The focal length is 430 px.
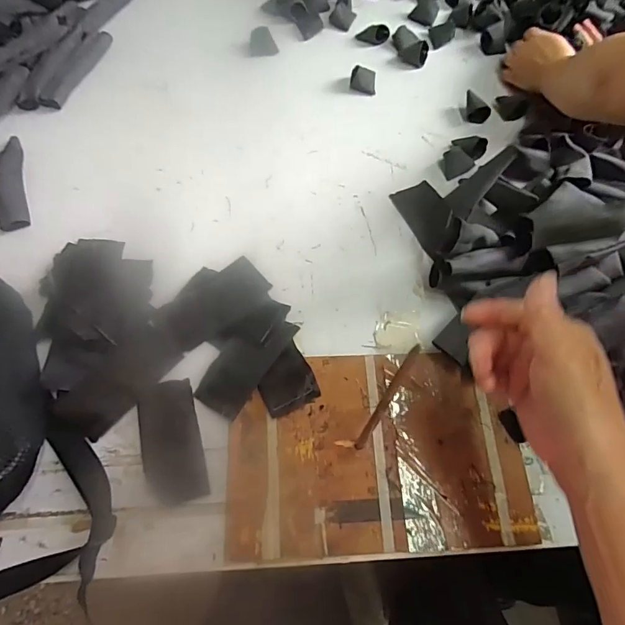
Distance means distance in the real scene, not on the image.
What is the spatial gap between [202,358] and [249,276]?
104mm

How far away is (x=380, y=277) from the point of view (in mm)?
498

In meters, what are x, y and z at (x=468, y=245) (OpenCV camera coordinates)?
(0.164, -0.071, 0.455)

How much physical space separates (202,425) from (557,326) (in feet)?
1.021

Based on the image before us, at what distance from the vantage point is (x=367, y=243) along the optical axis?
51.8cm

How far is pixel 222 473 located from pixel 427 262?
1.051ft

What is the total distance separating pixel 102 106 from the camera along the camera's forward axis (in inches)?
23.56

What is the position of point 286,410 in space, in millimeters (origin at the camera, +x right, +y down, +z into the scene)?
(-25, 93, 413)

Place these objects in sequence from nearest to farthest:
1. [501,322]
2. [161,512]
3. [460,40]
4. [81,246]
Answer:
[501,322]
[161,512]
[81,246]
[460,40]

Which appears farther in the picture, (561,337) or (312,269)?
(312,269)

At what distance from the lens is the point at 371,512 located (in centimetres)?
38.2

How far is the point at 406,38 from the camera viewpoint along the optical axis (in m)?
0.679

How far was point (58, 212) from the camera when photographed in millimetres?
516

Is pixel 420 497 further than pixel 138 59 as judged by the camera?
No

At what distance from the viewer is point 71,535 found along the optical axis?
377 millimetres

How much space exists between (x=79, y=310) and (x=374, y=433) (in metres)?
0.325

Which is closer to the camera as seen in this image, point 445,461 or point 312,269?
point 445,461

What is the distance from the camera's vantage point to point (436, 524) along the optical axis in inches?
15.04

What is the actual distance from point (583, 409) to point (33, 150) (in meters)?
0.653

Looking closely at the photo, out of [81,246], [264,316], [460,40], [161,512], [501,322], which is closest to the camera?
[501,322]

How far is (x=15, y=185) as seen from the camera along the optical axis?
20.65 inches

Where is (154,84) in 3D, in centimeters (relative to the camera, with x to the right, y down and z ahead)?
(-22.6, -32.6, 62.0)

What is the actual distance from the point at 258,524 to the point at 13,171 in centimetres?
50.4
